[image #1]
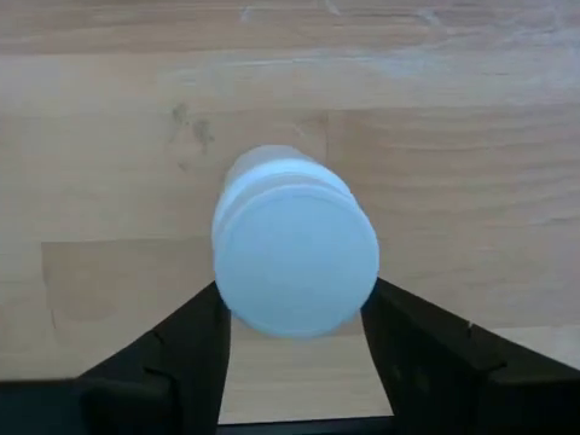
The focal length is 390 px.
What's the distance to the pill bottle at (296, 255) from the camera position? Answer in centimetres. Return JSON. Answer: {"result_cm": 8.7}
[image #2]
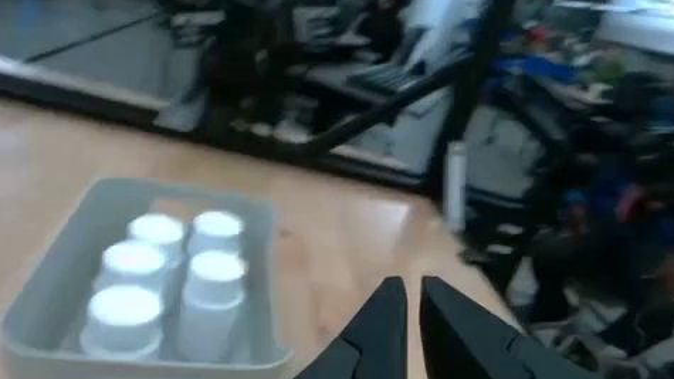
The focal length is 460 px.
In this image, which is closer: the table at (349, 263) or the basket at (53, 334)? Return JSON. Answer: {"result": "basket"}
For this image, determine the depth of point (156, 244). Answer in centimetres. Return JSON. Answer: {"result_cm": 31.7}
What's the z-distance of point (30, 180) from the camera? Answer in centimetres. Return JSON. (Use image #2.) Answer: {"result_cm": 48.3}
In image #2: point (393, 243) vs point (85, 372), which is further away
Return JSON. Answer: {"result": "point (393, 243)"}
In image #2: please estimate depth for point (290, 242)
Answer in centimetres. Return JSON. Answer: {"result_cm": 51.8}
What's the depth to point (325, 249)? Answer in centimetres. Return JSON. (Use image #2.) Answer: {"result_cm": 52.6}
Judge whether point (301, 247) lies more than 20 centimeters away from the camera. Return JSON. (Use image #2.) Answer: {"result": true}
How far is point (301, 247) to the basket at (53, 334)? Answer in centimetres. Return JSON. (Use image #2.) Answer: {"result_cm": 26.5}
